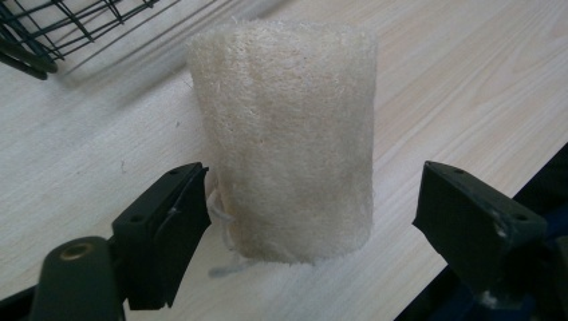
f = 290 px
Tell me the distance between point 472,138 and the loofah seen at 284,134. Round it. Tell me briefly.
Measured in 3D, the distance from point 472,138 to the loofah seen at 284,134 is 16 cm.

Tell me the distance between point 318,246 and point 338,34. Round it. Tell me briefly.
Measured in 3D, the distance from point 318,246 to point 338,34 is 6 cm.

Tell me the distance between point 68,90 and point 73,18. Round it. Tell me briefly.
Measured in 3D, the distance from point 68,90 to point 73,18 is 3 cm.

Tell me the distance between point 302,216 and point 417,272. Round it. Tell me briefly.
Measured in 3D, the distance from point 302,216 to point 417,272 is 13 cm.

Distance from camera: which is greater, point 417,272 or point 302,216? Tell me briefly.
When point 417,272 and point 302,216 are compared by camera distance, the farther is point 417,272.

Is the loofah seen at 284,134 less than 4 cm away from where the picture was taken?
nope

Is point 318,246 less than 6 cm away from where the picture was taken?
nope

